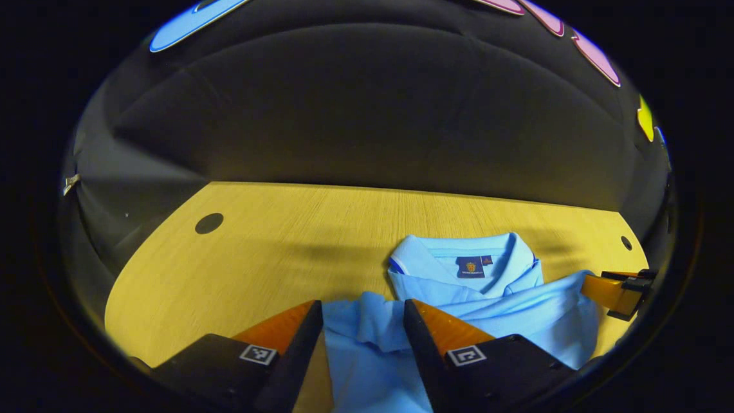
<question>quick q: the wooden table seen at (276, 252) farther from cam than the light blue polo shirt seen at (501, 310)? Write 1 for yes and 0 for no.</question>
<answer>1</answer>
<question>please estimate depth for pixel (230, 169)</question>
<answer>30.9 cm</answer>
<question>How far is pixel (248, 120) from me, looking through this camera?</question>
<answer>21.7 cm</answer>
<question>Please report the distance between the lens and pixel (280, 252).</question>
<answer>21.5 cm</answer>
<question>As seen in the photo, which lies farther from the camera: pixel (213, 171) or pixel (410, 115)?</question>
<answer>pixel (213, 171)</answer>
